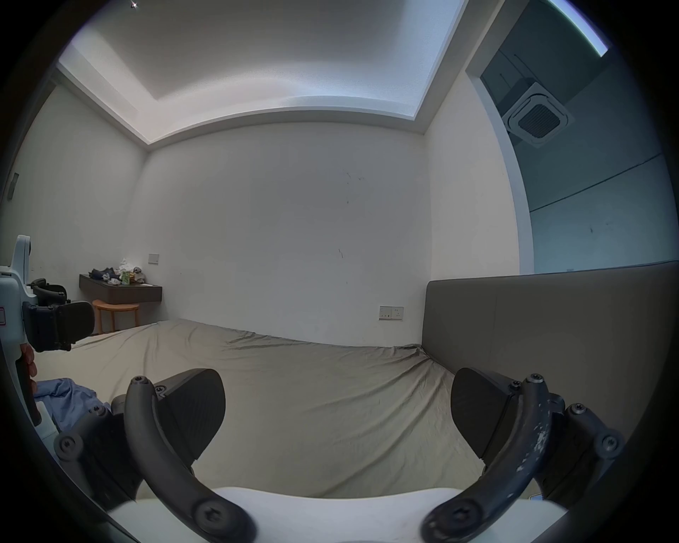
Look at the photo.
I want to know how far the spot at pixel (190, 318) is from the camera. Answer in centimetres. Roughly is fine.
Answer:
Looks like 137 cm.
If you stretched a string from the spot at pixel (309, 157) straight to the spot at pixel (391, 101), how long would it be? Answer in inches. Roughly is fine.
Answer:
roughly 41 in
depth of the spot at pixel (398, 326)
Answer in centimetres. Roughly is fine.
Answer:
The spot at pixel (398, 326) sits about 139 cm away.
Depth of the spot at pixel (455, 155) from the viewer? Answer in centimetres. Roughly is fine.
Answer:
It's about 104 cm away.
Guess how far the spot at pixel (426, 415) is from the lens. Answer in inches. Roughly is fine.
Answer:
21 in.
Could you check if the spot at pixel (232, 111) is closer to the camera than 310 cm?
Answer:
Yes.
